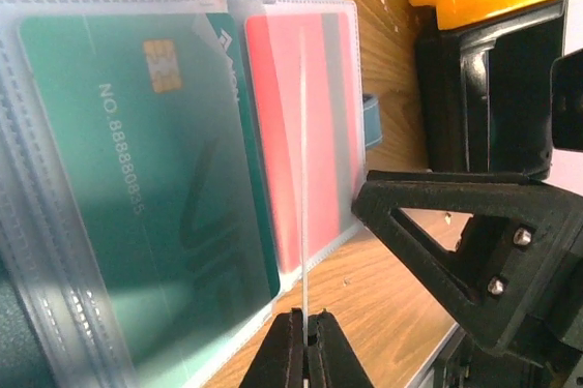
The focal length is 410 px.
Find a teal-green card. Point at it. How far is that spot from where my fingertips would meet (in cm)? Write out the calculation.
Where the fingertips would meet: at (307, 339), depth ≈ 9.5 cm
Teal-green card: at (143, 93), depth ≈ 8.5 cm
Forward = object depth - fingertip depth = 8.5 - 9.5 = -1.0 cm
Right of the fingertips ≈ -3.4 cm
Down from the fingertips ≈ -5.5 cm
Distance = sqrt(forward^2 + right^2 + down^2) = sqrt((-1.0)^2 + (-3.4)^2 + (-5.5)^2) = 6.5 cm
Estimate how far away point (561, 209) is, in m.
0.139
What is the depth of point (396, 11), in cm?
23.0
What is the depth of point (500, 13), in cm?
21.4
